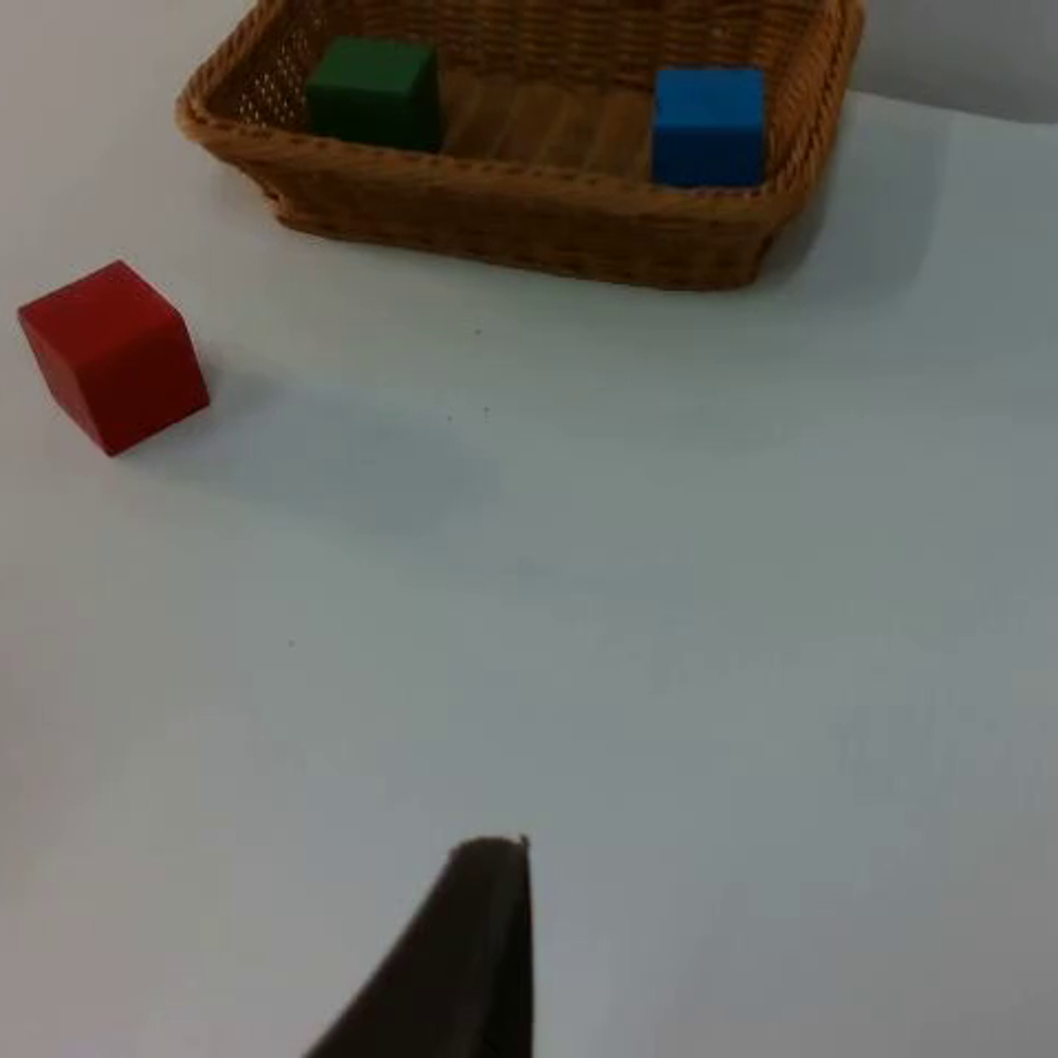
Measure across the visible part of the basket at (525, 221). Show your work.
True size ≈ 27.5 cm
Edge pixels: (201, 145), (832, 145)
Size in the image = 832 − 201 = 631 px
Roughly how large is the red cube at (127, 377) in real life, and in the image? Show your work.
True size ≈ 6.7 cm
Edge pixels: (79, 280), (155, 432)
Size in the image = √((155 − 79)² + (432 − 280)²) = 170 px
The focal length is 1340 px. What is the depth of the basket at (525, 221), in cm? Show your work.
Depth = focal length × true size ÷ size in the image = 1340 × 27.5 ÷ 631 = 58.4 cm
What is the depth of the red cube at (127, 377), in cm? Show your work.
Depth = focal length × true size ÷ size in the image = 1340 × 6.7 ÷ 170 = 52.8 cm
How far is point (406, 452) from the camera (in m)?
0.554
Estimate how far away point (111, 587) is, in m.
0.510
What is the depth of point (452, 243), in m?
0.628
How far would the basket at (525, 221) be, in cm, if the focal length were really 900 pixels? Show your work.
Depth = focal length × true size ÷ size in the image = 900 × 27.5 ÷ 631 = 39.2 cm
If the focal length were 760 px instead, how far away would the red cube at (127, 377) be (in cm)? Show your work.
Depth = focal length × true size ÷ size in the image = 760 × 6.7 ÷ 170 = 30.0 cm
